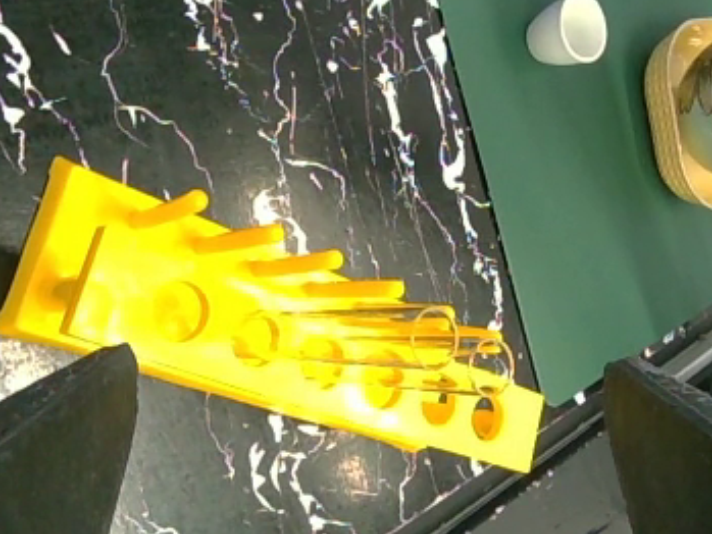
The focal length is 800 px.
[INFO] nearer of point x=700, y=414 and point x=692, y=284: point x=700, y=414
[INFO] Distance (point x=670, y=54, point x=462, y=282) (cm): 24
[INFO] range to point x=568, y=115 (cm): 54
